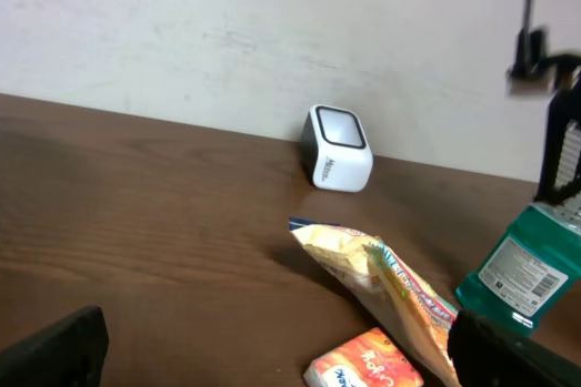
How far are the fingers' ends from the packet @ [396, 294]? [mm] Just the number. 209
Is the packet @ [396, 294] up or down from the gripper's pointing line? down
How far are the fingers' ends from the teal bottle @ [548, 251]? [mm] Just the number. 323
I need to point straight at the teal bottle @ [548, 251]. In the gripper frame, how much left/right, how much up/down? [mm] right 239, down 105
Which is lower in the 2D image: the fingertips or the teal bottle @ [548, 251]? the fingertips
